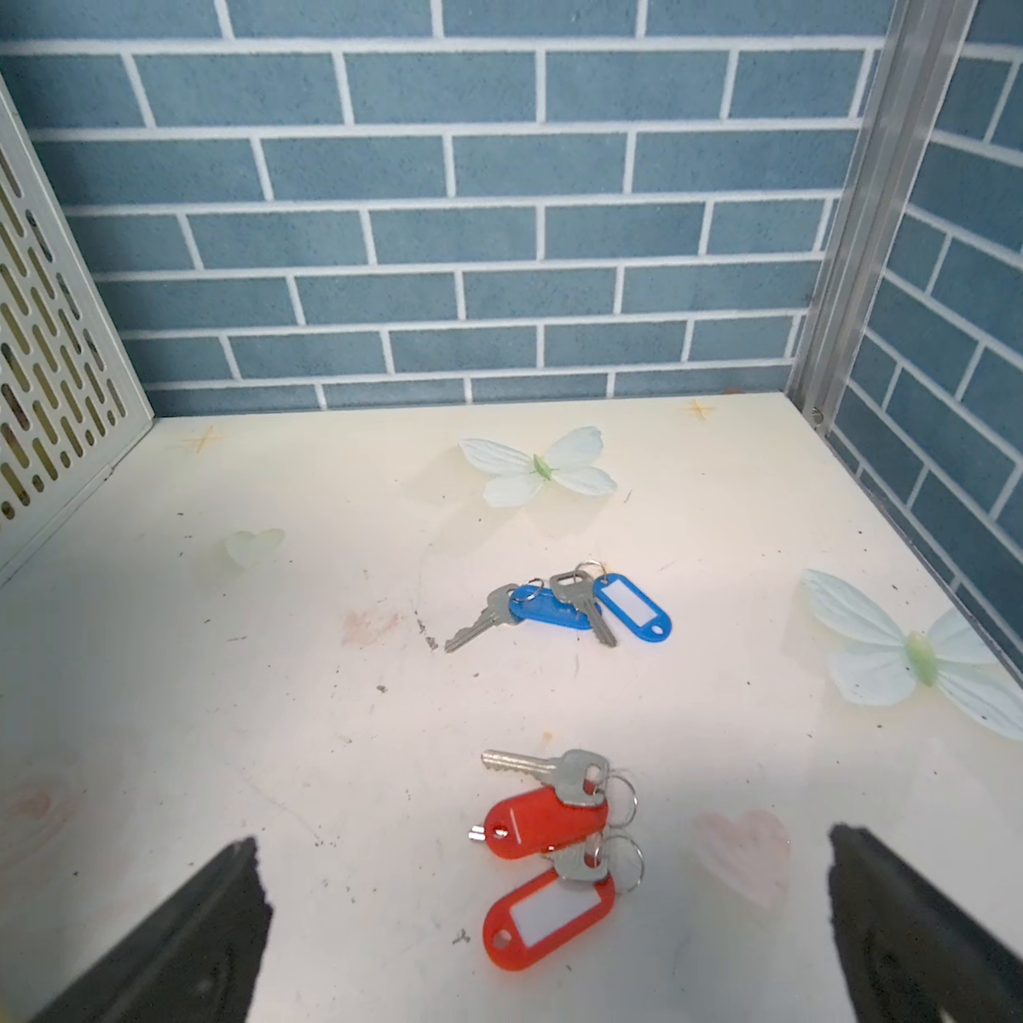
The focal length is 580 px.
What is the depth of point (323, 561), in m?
0.335
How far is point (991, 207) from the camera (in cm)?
34.7
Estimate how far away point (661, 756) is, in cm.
24.8
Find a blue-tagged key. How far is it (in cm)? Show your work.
Pixel: (622, 598)
Edges: (598, 577), (666, 637)
Apparent span = sqrt((666 - 598)^2 + (637 - 577)^2) = 91 px
Real span: about 4.8 cm
Depth = focal length * real span / apparent span = 580 * 4.8 / 91 = 30.6 cm
